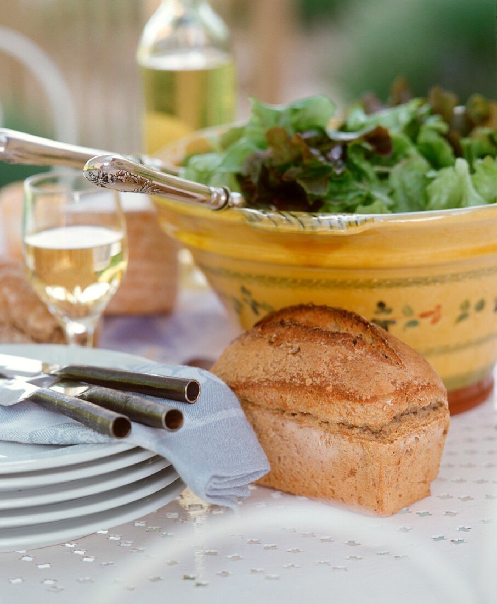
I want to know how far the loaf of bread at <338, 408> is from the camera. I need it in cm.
Approximately 74 centimetres
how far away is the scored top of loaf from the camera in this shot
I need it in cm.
Approximately 76 centimetres
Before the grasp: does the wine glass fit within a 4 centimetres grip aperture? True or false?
False
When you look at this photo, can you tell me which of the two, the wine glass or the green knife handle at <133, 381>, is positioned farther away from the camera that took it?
The wine glass
